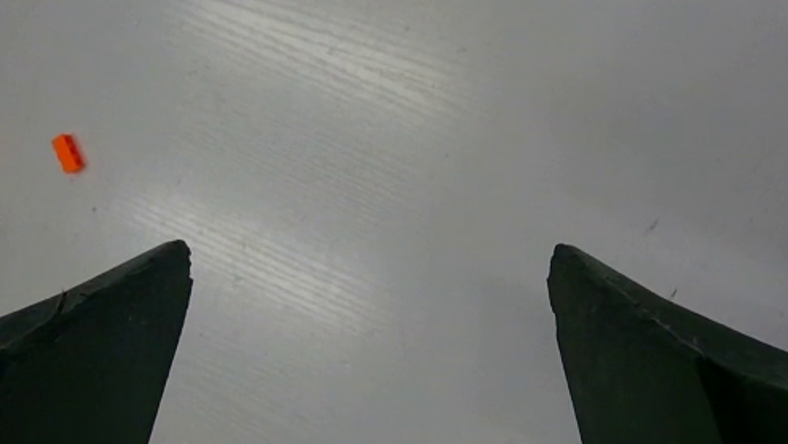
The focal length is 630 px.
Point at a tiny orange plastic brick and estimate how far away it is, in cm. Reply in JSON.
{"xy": [69, 155], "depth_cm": 39.4}
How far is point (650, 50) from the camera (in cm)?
31.5
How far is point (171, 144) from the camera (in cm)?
38.3
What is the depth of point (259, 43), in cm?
36.7
